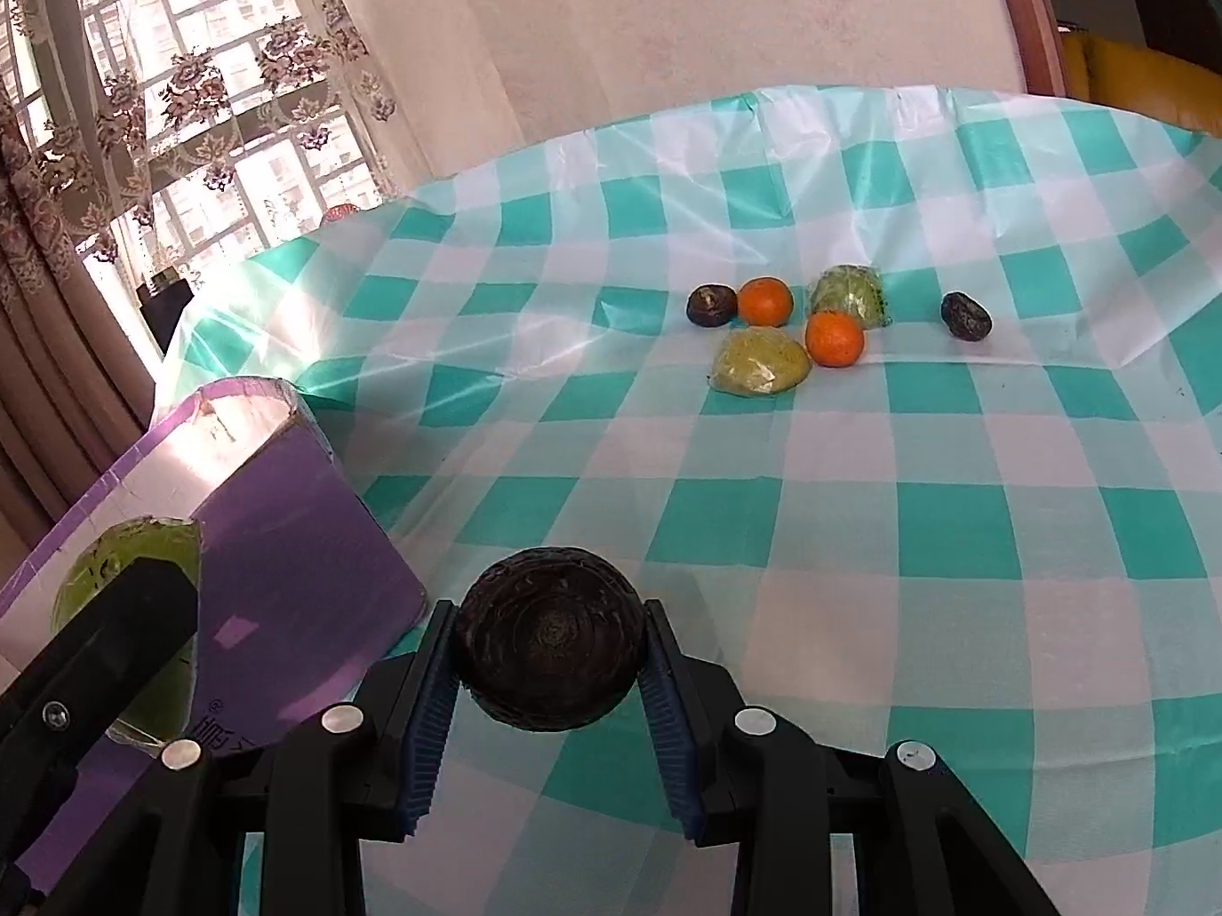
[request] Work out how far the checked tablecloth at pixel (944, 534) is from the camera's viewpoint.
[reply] 0.188 metres
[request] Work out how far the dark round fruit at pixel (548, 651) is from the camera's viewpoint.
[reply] 0.103 metres
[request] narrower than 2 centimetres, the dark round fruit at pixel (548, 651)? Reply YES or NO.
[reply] NO
